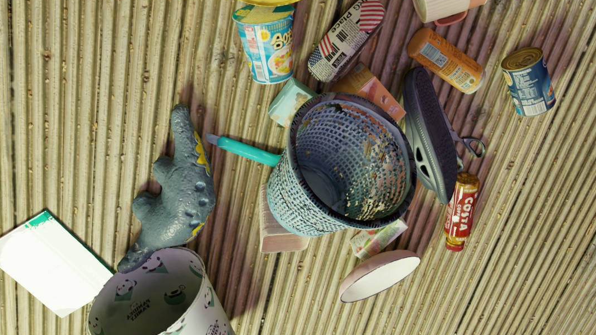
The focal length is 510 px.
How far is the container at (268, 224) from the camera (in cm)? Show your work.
Endpoints: (266, 183), (266, 253)
True size ≈ 13.1 cm
Apparent size = 253 - 183 = 70 px
Distance = focal length · true size / apparent size = 510 · 13.1 / 70 = 95.4 cm
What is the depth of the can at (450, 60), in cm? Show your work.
Endpoints: (411, 37), (481, 85)
True size ≈ 15.3 cm
Apparent size = √((481 - 411)² + (85 - 37)²) = 85 px
Distance = focal length · true size / apparent size = 510 · 15.3 / 85 = 91.8 cm
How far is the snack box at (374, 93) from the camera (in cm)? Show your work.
Endpoints: (337, 81), (405, 114)
True size ≈ 13.3 cm
Apparent size = √((405 - 337)² + (114 - 81)²) = 76 px
Distance = focal length · true size / apparent size = 510 · 13.3 / 76 = 89.2 cm
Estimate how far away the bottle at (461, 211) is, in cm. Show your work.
Endpoints: (468, 172), (452, 251)
True size ≈ 17.1 cm
Apparent size = √((468 - 452)² + (251 - 172)²) = 81 px
Distance = focal length · true size / apparent size = 510 · 17.1 / 81 = 107.7 cm
